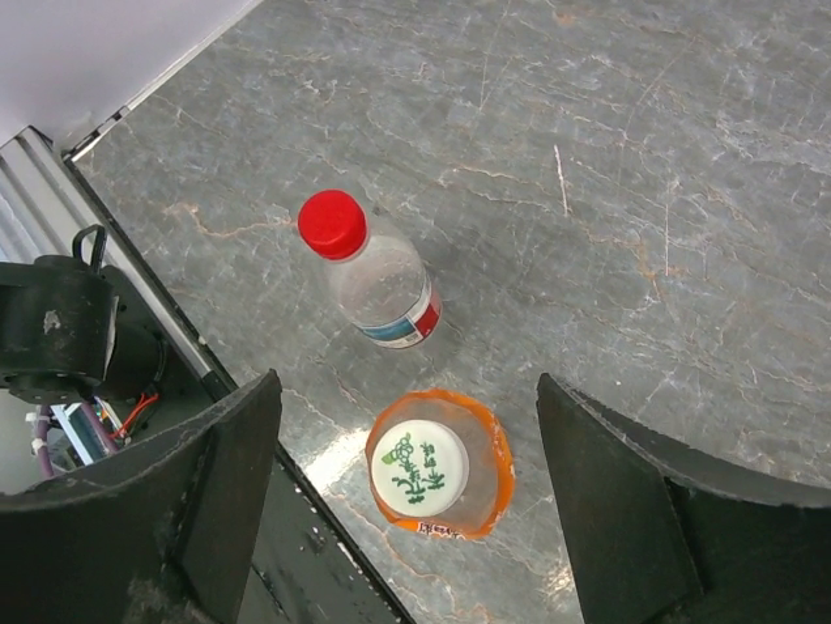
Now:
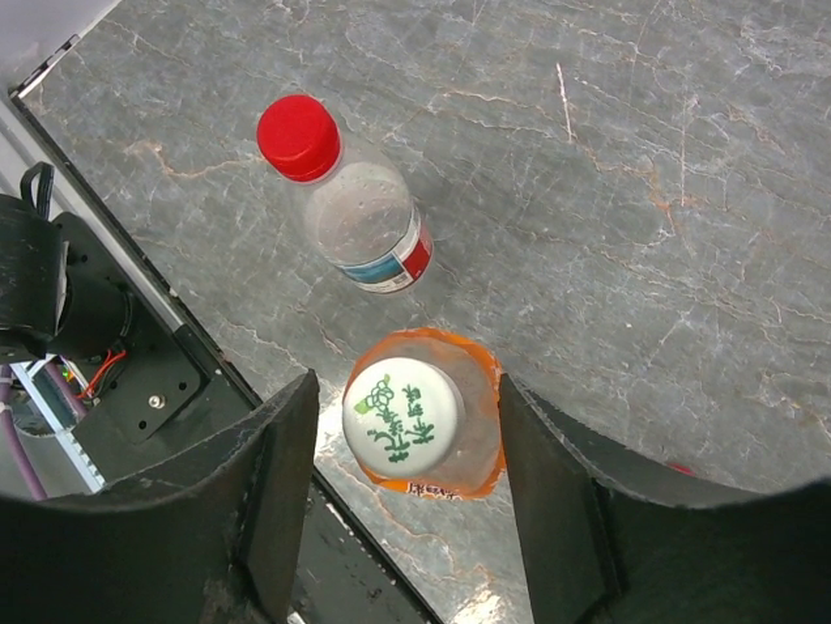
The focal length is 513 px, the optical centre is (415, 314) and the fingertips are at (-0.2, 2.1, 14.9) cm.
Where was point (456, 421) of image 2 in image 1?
[461, 472]
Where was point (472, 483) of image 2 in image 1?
[473, 524]
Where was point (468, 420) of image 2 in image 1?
[471, 470]
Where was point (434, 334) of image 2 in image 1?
[444, 395]
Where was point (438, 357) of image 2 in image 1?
[447, 417]
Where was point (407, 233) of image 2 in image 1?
[419, 299]
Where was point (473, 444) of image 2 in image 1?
[475, 490]
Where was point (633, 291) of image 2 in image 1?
[622, 351]
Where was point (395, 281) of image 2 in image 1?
[407, 339]
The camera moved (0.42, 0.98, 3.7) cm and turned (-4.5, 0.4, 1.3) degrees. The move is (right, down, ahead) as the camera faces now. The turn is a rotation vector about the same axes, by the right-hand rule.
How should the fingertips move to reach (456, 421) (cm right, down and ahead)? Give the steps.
In image 1: (461, 472)
Lens distortion: small
Without the rotation = (461, 472) rotated by (4.5, -0.4, -1.3) degrees = (460, 428)
Shift in y = 428 - 421 = 7 px, too small to triangulate
Depth ~ 12.4 cm
Right of the camera = (x - centre x) * depth / focal length = (456 - 415) * 12.4 / 513 = 1.0 cm
Down from the camera = (y - centre y) * depth / focal length = (421 - 314) * 12.4 / 513 = 2.6 cm
Offset = (right, down, depth) - fingertips = (1.0, 2.6, 12.4) - (-0.2, 2.1, 14.9) = (1.2, 0.5, -2.5) cm
Would the fingertips close on that exact spot? maybe
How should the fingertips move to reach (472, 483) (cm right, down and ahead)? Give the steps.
In image 1: (473, 524)
Lens distortion: small
Without the rotation = (473, 524) rotated by (4.5, -0.4, -1.3) degrees = (472, 477)
Shift in y = 477 - 483 = -6 px, too small to triangulate
Depth ~ 16.4 cm
Right of the camera = (x - centre x) * depth / focal length = (472 - 415) * 16.4 / 513 = 1.8 cm
Down from the camera = (y - centre y) * depth / focal length = (483 - 314) * 16.4 / 513 = 5.4 cm
Offset = (right, down, depth) - fingertips = (1.8, 5.4, 16.4) - (-0.2, 2.1, 14.9) = (2.0, 3.3, 1.5) cm
Would the fingertips close on that exact spot? no
